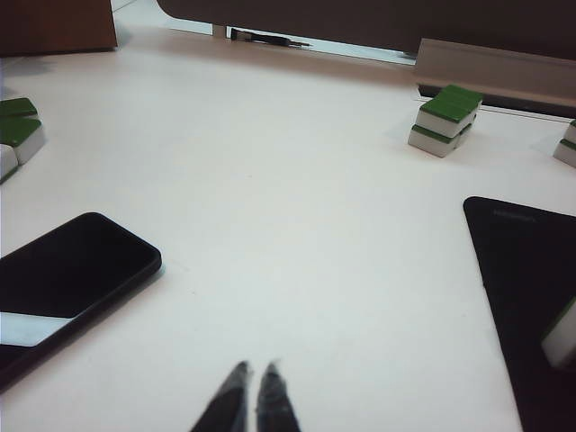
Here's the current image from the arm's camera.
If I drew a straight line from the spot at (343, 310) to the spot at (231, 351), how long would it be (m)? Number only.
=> 0.075
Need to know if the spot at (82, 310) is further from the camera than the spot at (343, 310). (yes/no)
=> no
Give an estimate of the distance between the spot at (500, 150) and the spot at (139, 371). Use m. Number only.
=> 0.438
